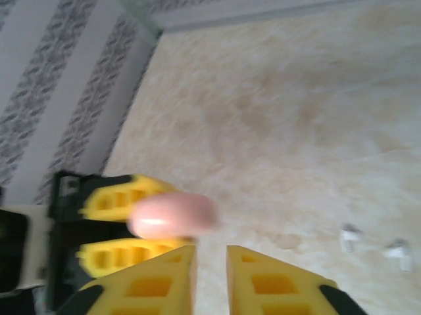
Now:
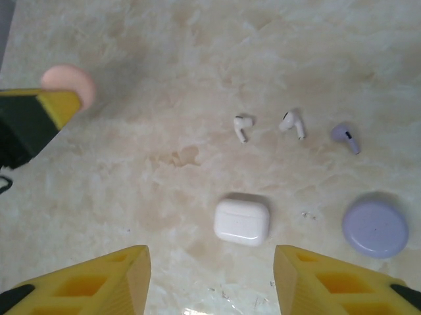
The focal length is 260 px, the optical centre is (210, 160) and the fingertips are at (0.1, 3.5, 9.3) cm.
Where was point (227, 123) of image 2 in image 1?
[334, 227]
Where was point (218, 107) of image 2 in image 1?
[328, 209]
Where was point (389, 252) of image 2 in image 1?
out of view
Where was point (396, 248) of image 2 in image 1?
out of view
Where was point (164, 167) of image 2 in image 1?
[267, 243]
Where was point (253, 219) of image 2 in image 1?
out of view
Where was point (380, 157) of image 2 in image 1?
out of view
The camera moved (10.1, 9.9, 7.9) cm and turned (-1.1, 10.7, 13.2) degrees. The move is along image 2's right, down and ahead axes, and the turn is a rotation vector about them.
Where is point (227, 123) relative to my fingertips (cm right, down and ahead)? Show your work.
In image 1: (334, 227)
Lens distortion: small
Without the rotation = (334, 227) rotated by (1.1, -10.7, -13.2) degrees = (289, 195)
Parallax in y = 195 - 123 = 72 px
Pixels from centre = 195 - 160 = 35 px
Depth = (focal length * move down - pixels from centre * move ahead) / parallax = (260 * 9.9 - 35 * 7.9) / 72 = (2574 - 276.5) / 72 = 2297.5 / 72 = 31.9 cm
Right of the camera = (x - centre x) * depth / focal length = (227 - 210) * 31.9 / 260 = 2.1 cm
Down from the camera = (y - centre y) * depth / focal length = (123 - 160) * 31.9 / 260 = -4.5 cm
Offset = (right, down, depth) - fingertips = (2.1, -4.5, 31.9) - (0.1, 3.5, 9.3) = (2.0, -8.0, 22.6) cm
If I closed now, would that point be between the fingertips? no
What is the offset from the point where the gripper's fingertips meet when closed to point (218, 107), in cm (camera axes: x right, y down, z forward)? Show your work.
In image 1: (328, 209)
Lens distortion: small
Without the rotation = (328, 209) rotated by (1.1, -10.7, -13.2) degrees = (280, 180)
Parallax in y = 180 - 107 = 73 px
Pixels from centre = 180 - 160 = 20 px
Depth = (focal length * move down - pixels from centre * move ahead) / parallax = (260 * 9.9 - 20 * 7.9) / 73 = (2574 - 158) / 73 = 2416 / 73 = 33.1 cm
Right of the camera = (x - centre x) * depth / focal length = (218 - 210) * 33.1 / 260 = 1.0 cm
Down from the camera = (y - centre y) * depth / focal length = (107 - 160) * 33.1 / 260 = -6.7 cm
Offset = (right, down, depth) - fingertips = (1.0, -6.7, 33.1) - (0.1, 3.5, 9.3) = (0.9, -10.2, 23.8) cm
If I closed now, would that point be between the fingertips? no
